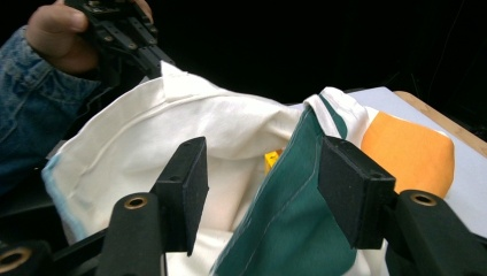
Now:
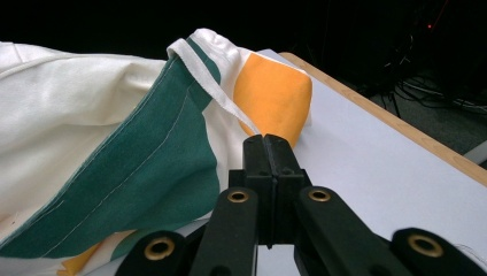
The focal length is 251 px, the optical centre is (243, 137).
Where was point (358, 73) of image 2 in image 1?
[477, 111]
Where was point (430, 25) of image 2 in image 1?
out of view
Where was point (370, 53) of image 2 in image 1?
out of view
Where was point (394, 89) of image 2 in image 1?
out of view
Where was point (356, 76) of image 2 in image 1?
[473, 115]
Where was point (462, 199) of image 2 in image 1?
out of view
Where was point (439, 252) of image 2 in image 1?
on the gripper
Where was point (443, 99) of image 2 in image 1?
out of view
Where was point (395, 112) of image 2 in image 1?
out of view
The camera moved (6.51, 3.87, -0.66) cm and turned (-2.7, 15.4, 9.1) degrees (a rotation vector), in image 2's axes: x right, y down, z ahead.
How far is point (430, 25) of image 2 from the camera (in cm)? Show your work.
Match in image 1: out of view, so can't triangulate
Estimated depth ~ 157.3 cm
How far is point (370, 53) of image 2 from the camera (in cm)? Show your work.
Match in image 1: out of view, so can't triangulate
Estimated depth ~ 138.7 cm
